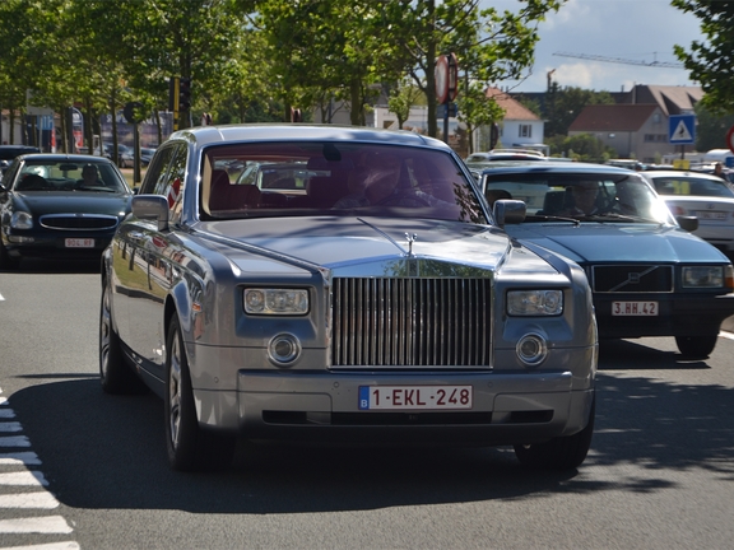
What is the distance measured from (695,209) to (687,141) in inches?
295

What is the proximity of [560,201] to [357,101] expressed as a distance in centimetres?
2648

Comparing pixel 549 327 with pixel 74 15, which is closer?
pixel 549 327

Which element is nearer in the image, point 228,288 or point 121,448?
point 228,288

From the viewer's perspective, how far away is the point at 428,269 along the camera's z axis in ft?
21.3

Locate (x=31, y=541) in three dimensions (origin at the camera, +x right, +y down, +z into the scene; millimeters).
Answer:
(-1266, 1006, 5580)

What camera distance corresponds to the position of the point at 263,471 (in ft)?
23.0

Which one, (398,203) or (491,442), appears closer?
(491,442)

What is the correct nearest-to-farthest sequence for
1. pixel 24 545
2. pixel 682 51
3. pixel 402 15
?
pixel 24 545 → pixel 402 15 → pixel 682 51

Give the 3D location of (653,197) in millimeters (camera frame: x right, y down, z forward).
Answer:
(2567, -692, 13238)

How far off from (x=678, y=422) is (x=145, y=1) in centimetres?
3944

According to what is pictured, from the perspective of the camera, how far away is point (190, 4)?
44981 mm

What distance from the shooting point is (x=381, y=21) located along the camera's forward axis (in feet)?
89.4

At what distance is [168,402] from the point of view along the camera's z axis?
714 centimetres

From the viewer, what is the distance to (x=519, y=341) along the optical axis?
651 centimetres

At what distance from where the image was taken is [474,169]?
48.5 ft

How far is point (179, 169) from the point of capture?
8407 mm

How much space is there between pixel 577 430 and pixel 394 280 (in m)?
1.15

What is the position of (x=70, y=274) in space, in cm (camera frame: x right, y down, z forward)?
(-398, -1, 1989)

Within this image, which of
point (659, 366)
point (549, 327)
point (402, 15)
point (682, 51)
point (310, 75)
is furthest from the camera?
point (310, 75)

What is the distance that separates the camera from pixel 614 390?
1021 centimetres

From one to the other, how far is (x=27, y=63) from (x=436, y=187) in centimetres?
6159

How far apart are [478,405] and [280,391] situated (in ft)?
2.85
